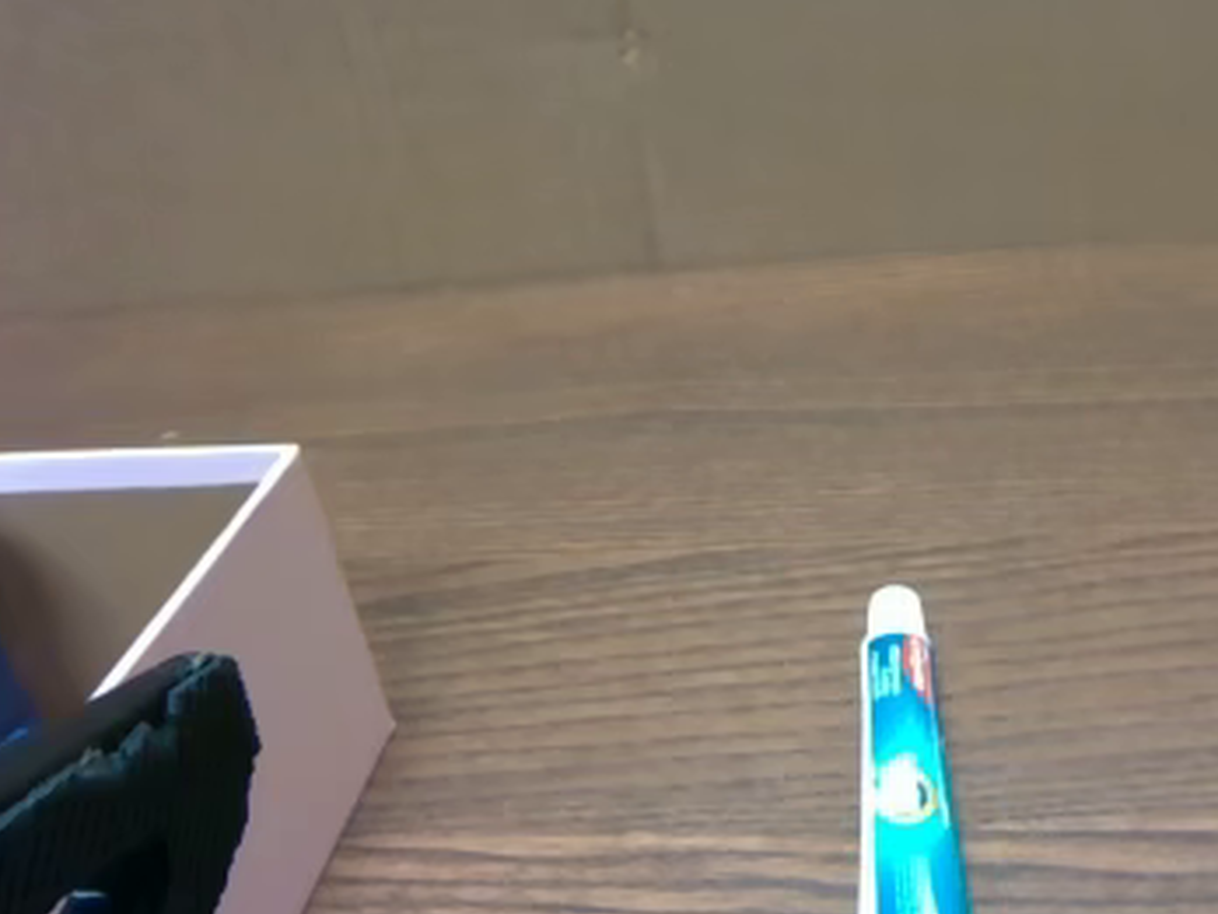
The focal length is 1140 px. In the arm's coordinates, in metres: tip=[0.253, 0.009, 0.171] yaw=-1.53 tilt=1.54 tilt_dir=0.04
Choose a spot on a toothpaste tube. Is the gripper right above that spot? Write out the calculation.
Toothpaste tube: at (911, 856)
Spot straight below the gripper: below the image
Offset right in the image ≈ 0.018 m
Offset up in the image ≈ 0.115 m
Image right, in the arm's axes = (cos(yaw), sin(yaw)) = (cos(-1.53), sin(-1.53)) = (0.041, -0.999)
Image up, in the arm's axes = (-sin(yaw), cos(yaw)) = (0.999, 0.041)
Move = offset right · image right + offset up · image up = 0.018 · (0.041, -0.999) + 0.115 · (0.999, 0.041) = (0.116, -0.013) m
New position = tip + move = (0.253, 0.009) + (0.116, -0.013) = (0.369, -0.004) m
Distance to move = √(0.116² + (-0.013)²) = 0.117 m
Lined up (within 0.02 m)? 0.117 ≥ 0.02, so no
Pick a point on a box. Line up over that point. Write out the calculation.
Box: at (141, 551)
Spot straight below the gripper: below the image
Offset right in the image ≈ -0.194 m
Offset up in the image ≈ 0.188 m
Image right, in the arm's axes = (cos(yaw), sin(yaw)) = (cos(-1.53), sin(-1.53)) = (0.041, -0.999)
Image up, in the arm's axes = (-sin(yaw), cos(yaw)) = (0.999, 0.041)
Move = offset right · image right + offset up · image up = -0.194 · (0.041, -0.999) + 0.188 · (0.999, 0.041) = (0.180, 0.202) m
New position = tip + move = (0.253, 0.009) + (0.180, 0.202) = (0.433, 0.211) m
Distance to move = √(0.180² + 0.202²) = 0.271 m
Lined up to begin with (within 0.02 m)? 0.271 ≥ 0.02, so no
